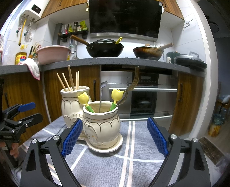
[INFO] straight-line distance the brown pan @ (148, 52) to the black wok @ (105, 48): 38.8cm
[INFO] range the surface at (106, 119) to the pink basin @ (53, 54): 58.7cm
[INFO] the brown pan @ (148, 52) distance from viewpoint: 70.5cm
[INFO] the fork @ (136, 78) range from camera: 19.6cm
[INFO] the pink basin @ (53, 54) camera range: 44.7cm
[INFO] the surface at (150, 40) camera distance: 96.6cm
[INFO] the black wok @ (105, 48) z distance from camera: 65.4cm
